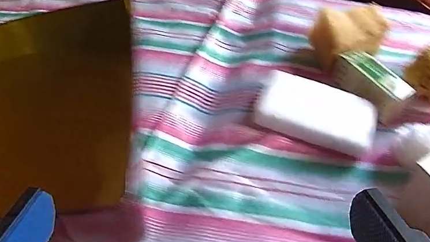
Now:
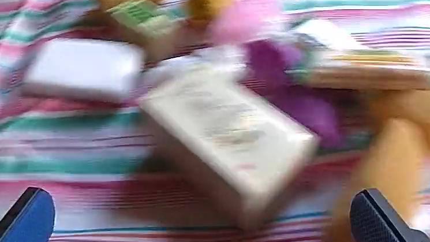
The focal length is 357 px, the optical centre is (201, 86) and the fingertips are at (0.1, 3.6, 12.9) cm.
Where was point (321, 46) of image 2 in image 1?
out of view
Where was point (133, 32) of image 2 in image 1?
[368, 86]
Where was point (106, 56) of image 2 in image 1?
[350, 107]
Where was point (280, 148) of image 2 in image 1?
out of view
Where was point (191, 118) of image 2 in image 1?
out of view
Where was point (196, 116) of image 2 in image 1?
out of view
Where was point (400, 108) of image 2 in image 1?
out of view
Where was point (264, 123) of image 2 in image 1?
out of view
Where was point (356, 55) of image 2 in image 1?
out of view
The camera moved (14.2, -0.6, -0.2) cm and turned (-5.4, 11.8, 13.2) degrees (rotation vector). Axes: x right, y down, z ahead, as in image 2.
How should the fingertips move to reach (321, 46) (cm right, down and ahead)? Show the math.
Same point in image 1: out of view, so can't triangulate
Estimated depth ≈ 29.5 cm
Right of the camera ≈ 10.4 cm
Down from the camera ≈ -3.5 cm
From the fingertips = (right, down, depth) − fingertips = (10.4, -3.5, 29.5) − (0.1, 3.6, 12.9) = (10.3, -7.1, 16.6) cm
Would closing now pinch that exact spot? no
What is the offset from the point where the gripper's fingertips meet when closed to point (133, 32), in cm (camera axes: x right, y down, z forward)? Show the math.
Same point in image 1: (368, 86)
Lens distortion: too large to triangulate
Estimated depth ≈ 31.8 cm
Right of the camera ≈ -6.2 cm
Down from the camera ≈ -4.9 cm
From the fingertips = (right, down, depth) − fingertips = (-6.2, -4.9, 31.8) − (0.1, 3.6, 12.9) = (-6.3, -8.5, 18.9) cm
Would closing now pinch that exact spot? no
